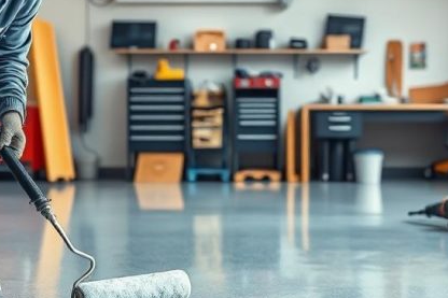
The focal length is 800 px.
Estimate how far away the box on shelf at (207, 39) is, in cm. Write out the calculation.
Edges: (192, 41), (226, 41)
Physical span ≈ 38.4 cm
Apparent span = 226 - 192 = 34 px
Depth = focal length * physical span / apparent span = 800 * 38.4 / 34 = 903.5 cm
